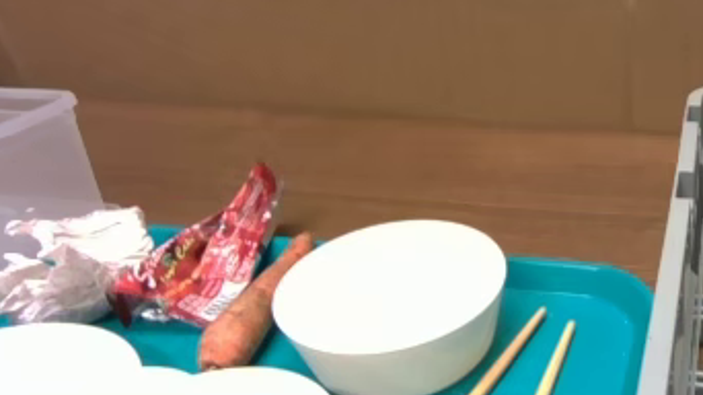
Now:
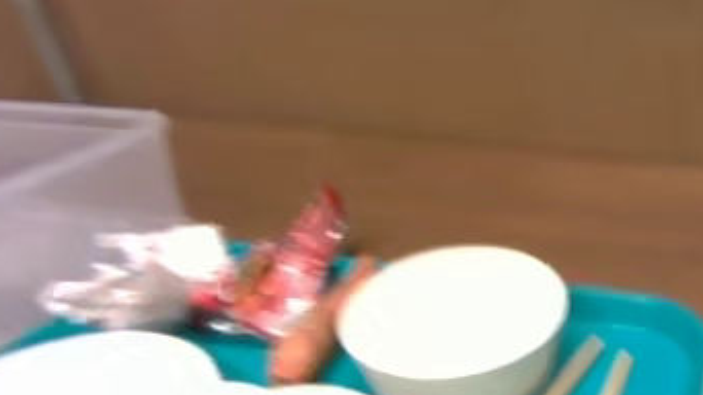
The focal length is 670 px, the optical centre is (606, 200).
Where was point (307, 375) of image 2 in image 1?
[239, 358]
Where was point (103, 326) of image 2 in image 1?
[14, 318]
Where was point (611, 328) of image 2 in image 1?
[552, 296]
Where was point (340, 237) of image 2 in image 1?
[271, 217]
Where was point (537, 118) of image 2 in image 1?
[478, 89]
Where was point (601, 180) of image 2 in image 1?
[545, 150]
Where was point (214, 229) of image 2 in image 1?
[136, 213]
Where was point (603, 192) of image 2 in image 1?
[547, 162]
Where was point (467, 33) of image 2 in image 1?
[402, 3]
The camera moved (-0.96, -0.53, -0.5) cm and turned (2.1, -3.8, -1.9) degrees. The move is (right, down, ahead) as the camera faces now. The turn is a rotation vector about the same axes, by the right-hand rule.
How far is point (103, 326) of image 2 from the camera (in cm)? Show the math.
Same point in image 1: (14, 318)
Lens distortion: too large to triangulate
Estimated depth ~ 40.5 cm
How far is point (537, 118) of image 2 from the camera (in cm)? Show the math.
Same point in image 1: (478, 89)
Lens distortion: small
Without the rotation = (478, 89) rotated by (-2.1, 3.8, 1.9) degrees = (527, 112)
Disparity in x = 527 - 537 = -10 px
Pixels from centre = 527 - 606 = -79 px
Depth = (focal length * move right - pixels from centre * move ahead) / disparity = (670 * (-0.96) - (-79) * (-0.5)) / (-10) = (-643.2 - 39.5) / (-10) = -682.7 / (-10) = 68.3 cm
